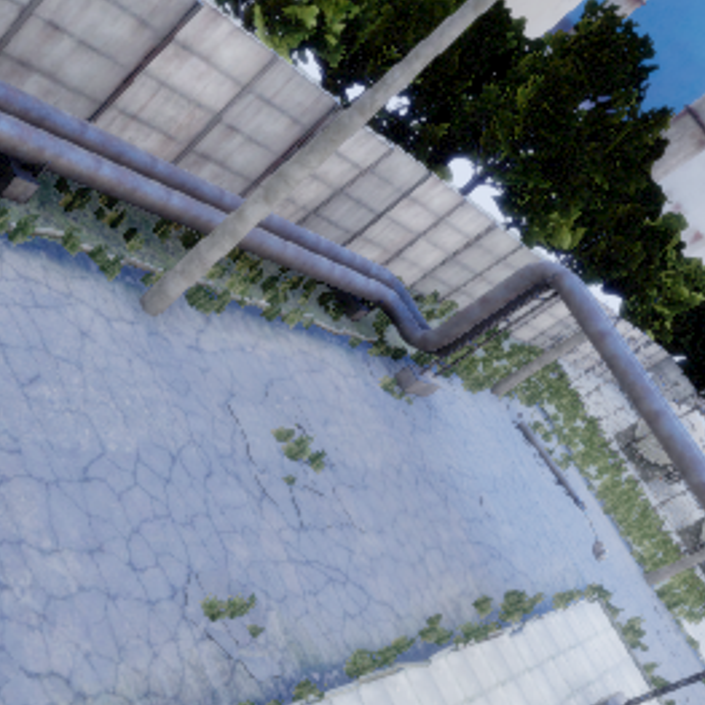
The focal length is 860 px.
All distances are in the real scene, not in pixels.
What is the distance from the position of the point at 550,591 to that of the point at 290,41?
54.5 feet

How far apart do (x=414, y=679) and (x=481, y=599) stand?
15.7 feet

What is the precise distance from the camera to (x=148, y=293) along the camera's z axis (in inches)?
638

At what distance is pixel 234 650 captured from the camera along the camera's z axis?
39.7 ft

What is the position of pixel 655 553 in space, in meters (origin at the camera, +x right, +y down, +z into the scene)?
(12.60, 8.93, 39.64)

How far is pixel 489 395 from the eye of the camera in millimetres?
34158

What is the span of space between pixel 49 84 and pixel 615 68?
20884mm

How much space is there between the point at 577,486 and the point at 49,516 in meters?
29.4

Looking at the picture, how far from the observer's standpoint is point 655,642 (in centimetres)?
3207

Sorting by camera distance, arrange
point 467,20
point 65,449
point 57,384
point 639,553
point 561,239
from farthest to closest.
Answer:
point 561,239 > point 639,553 > point 467,20 > point 57,384 > point 65,449

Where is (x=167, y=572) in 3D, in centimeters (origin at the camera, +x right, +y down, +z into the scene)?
(-270, 322, 1200)

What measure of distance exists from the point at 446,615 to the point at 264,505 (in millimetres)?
5922

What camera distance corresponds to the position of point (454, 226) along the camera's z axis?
31.5 m

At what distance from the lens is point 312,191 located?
25007 millimetres

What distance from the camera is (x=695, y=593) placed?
4125 centimetres

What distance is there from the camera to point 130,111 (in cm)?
1889

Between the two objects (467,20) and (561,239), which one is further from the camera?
(561,239)

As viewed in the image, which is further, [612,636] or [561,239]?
[561,239]

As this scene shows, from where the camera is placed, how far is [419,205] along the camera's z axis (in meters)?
29.0

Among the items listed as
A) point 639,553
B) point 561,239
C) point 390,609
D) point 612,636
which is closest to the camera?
point 390,609

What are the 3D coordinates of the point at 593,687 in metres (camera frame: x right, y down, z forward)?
(6.33, 9.15, 24.00)

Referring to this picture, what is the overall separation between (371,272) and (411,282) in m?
7.42

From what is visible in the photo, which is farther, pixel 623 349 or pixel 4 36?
pixel 623 349
